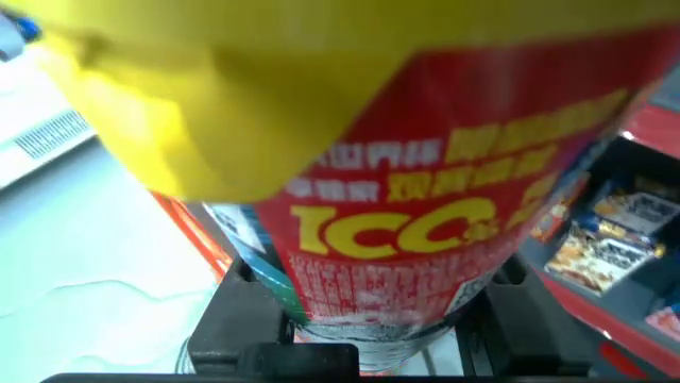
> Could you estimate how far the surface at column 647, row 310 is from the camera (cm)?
62.0cm
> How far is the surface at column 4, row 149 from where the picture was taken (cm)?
120.9cm
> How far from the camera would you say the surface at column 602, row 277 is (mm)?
635mm
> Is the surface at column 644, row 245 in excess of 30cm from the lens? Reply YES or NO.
YES
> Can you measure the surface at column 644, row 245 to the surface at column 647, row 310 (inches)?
5.5in
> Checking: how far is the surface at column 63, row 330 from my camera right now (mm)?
1154mm
